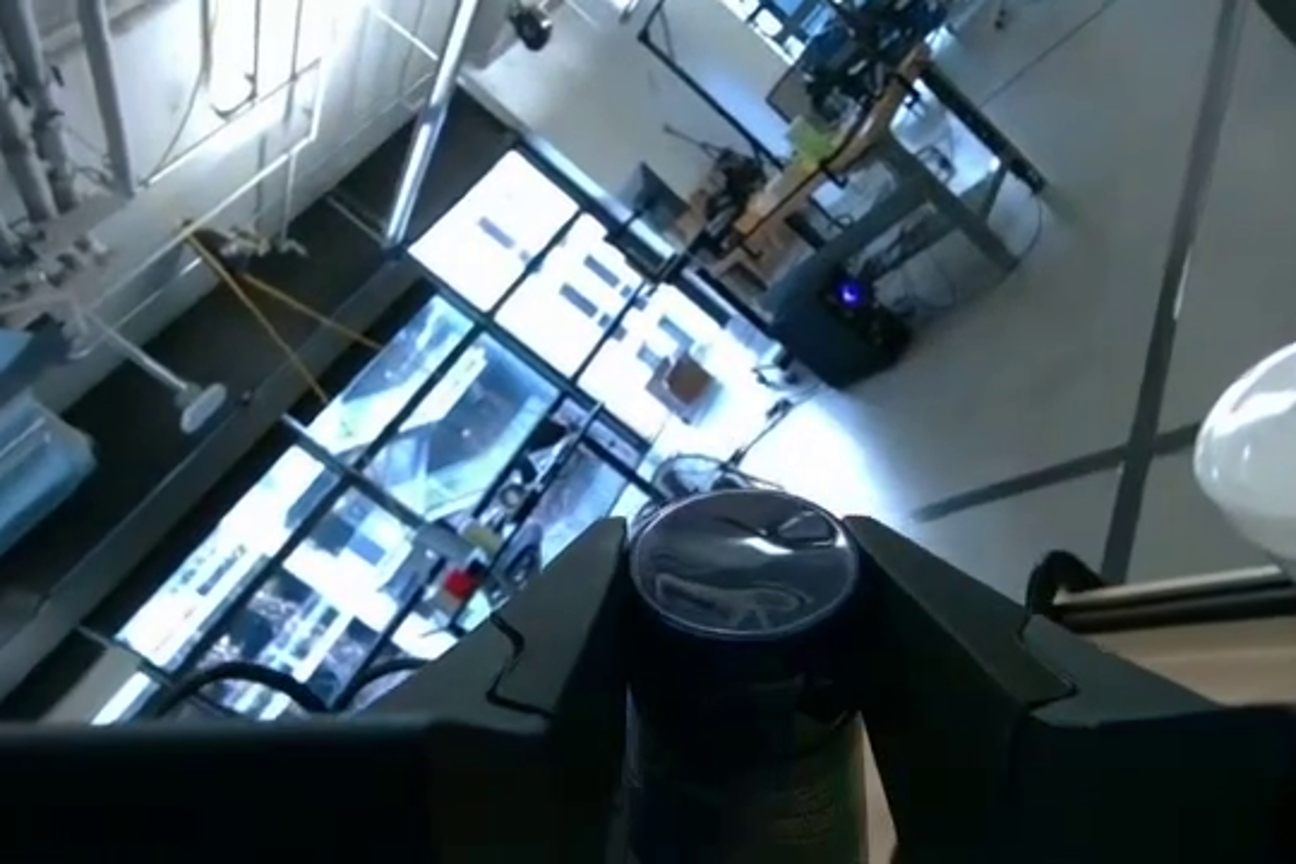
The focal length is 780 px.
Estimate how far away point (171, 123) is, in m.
3.32
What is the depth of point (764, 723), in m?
0.08
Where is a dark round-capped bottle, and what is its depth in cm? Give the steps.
Pixel: (745, 781)
Endpoints: (632, 676), (848, 676)
Apparent span = 848 - 632 = 216 px
True span ~ 2.4 cm
Distance from the camera = focal length * true span / apparent span = 780 * 2.4 / 216 = 8.7 cm
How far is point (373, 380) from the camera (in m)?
4.59
